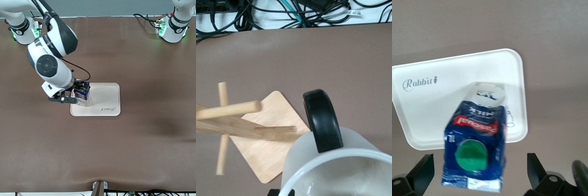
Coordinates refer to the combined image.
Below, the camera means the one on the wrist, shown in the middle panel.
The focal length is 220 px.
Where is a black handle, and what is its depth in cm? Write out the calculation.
Location: (322, 119)
Endpoints: (314, 89), (330, 149)
Size in pixels = sqrt((330 - 314)^2 + (149 - 89)^2) = 62 px
Actual size: about 3.8 cm
Distance from the camera = focal length * actual size / size in pixels = 220 * 3.8 / 62 = 13.5 cm
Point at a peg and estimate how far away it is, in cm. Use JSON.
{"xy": [227, 109], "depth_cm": 19.0}
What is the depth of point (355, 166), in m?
0.198
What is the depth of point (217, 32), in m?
0.535
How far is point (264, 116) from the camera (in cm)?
50.7
